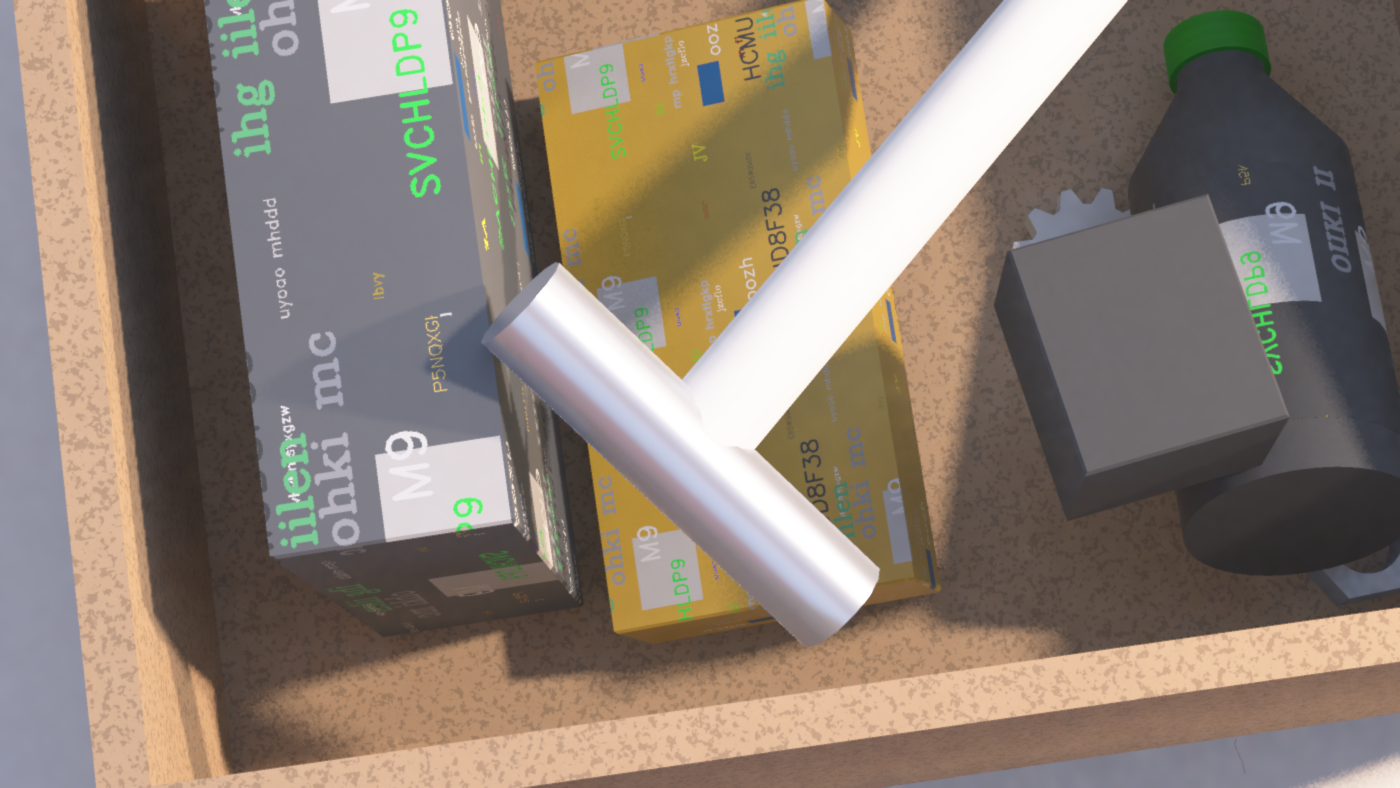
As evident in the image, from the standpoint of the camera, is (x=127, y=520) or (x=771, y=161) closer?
(x=127, y=520)

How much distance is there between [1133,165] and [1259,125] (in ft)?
0.231

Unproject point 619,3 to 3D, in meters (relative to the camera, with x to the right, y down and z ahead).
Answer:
(-0.024, -0.118, 0.957)

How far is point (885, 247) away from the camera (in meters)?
0.779

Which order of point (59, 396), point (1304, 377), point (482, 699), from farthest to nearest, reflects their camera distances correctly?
point (482, 699) > point (1304, 377) > point (59, 396)

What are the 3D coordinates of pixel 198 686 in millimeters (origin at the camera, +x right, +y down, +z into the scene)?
(-136, 79, 854)

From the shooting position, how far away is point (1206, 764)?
3.003 feet

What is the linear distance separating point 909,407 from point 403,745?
0.175 metres

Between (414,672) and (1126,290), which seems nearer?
(1126,290)

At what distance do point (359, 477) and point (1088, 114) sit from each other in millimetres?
295

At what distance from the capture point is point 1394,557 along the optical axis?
915 mm

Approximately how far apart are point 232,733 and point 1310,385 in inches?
12.64

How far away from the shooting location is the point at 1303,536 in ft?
2.840

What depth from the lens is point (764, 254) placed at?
2.913 ft

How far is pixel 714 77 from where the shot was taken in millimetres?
900

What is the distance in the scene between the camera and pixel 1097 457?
31.08 inches

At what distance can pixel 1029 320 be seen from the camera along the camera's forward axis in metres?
0.803
